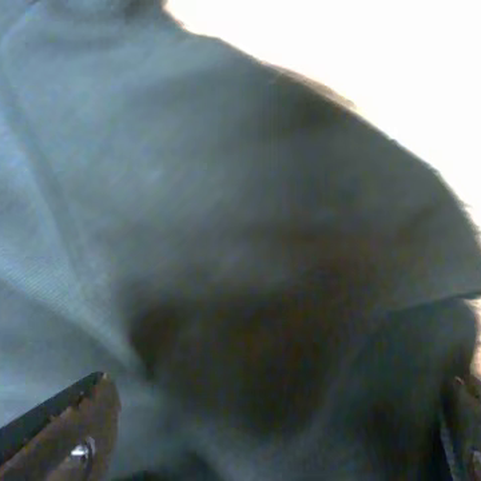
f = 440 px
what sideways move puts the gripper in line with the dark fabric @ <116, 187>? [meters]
left by 0.052 meters
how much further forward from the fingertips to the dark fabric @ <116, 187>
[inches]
about 2.4 inches
